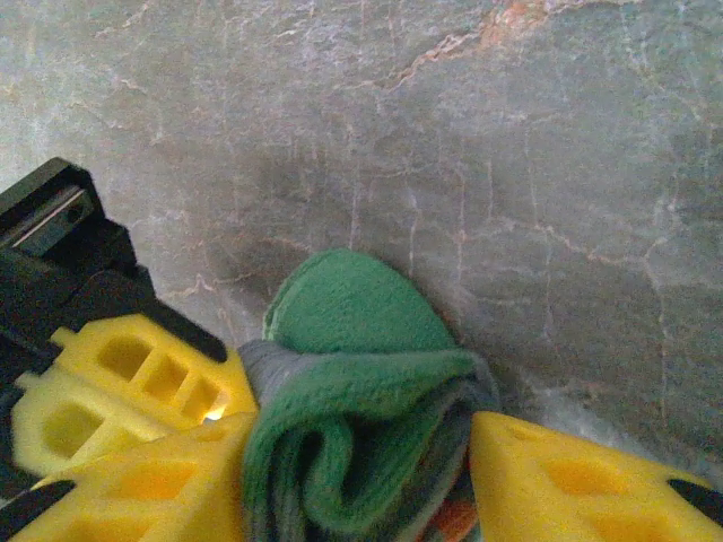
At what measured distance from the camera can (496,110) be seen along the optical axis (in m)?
0.102

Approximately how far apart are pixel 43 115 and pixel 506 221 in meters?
0.300

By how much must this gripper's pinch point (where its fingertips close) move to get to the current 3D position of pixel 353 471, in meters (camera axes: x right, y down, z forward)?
(-0.003, 0.006, -0.005)

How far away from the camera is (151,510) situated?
5.8cm

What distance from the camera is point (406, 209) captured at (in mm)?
121

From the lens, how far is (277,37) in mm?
141

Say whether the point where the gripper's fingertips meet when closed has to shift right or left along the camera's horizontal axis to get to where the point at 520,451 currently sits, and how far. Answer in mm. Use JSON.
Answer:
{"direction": "right", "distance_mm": 25}

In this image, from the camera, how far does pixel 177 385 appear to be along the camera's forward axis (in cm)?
11.8

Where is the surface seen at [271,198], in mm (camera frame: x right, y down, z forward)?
(-33, -24, 154)

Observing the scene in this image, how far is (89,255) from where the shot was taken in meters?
0.135

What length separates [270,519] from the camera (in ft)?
0.261

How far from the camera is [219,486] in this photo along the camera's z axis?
6.7cm

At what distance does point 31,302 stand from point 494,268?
0.363ft

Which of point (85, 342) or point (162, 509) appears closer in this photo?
point (162, 509)

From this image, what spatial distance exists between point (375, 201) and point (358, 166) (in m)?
0.012

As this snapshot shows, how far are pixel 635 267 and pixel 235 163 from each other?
133 millimetres

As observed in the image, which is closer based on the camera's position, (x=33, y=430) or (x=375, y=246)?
(x=33, y=430)

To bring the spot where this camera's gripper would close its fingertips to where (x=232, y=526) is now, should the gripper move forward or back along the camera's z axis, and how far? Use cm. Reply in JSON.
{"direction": "back", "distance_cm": 2.1}

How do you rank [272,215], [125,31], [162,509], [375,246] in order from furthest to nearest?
[125,31] → [272,215] → [375,246] → [162,509]

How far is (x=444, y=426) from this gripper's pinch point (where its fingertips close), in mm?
17

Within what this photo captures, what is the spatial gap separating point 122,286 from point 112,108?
14.5 centimetres

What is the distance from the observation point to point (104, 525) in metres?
0.058

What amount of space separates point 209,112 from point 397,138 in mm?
88

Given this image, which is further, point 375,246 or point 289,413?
point 375,246

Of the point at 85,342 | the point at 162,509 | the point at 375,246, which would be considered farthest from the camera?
the point at 375,246

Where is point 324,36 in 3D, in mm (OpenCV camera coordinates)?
(-12, -68, 130)

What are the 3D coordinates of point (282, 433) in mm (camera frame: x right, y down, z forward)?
(-15, 30, 79)
